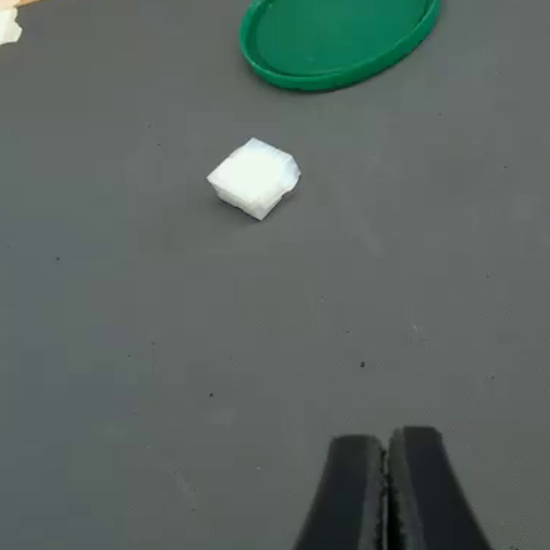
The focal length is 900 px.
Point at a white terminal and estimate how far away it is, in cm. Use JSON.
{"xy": [253, 179], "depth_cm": 31.7}
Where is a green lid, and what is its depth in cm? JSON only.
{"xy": [339, 15], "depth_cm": 37.6}
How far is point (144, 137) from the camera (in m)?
0.365
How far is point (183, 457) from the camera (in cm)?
26.8
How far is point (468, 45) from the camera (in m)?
0.342
